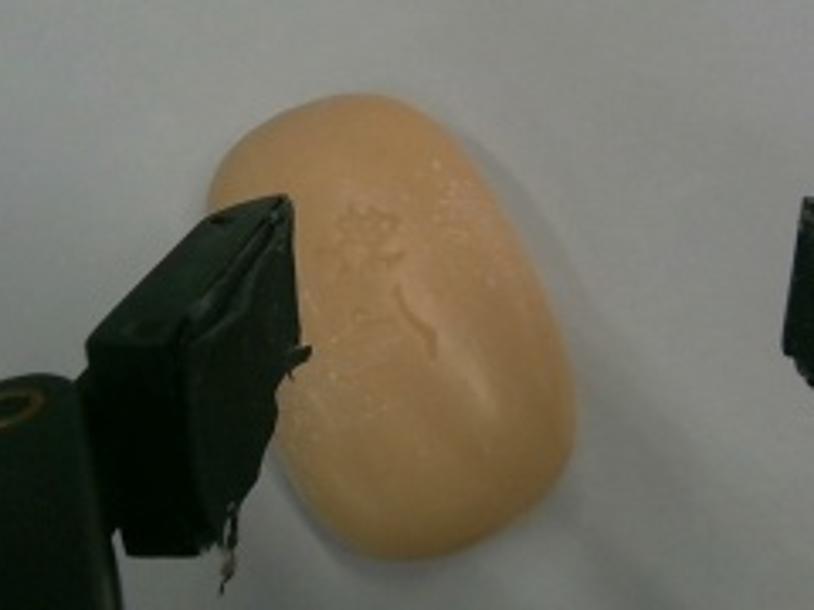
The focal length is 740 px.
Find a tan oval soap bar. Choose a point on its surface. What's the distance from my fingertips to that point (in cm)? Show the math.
Where the fingertips would meet: at (538, 245), depth ≈ 11.2 cm
Tan oval soap bar: at (429, 401), depth ≈ 12.8 cm
Forward = object depth - fingertip depth = 12.8 - 11.2 = 1.6 cm
Right of the fingertips ≈ -1.8 cm
Down from the fingertips ≈ 2.8 cm
Total distance = √(forward² + right² + down²) = √(1.6² + (-1.8)² + 2.8²) = 3.7 cm
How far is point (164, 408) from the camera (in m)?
0.065
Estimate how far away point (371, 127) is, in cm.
14.6
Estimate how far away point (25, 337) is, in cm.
15.4
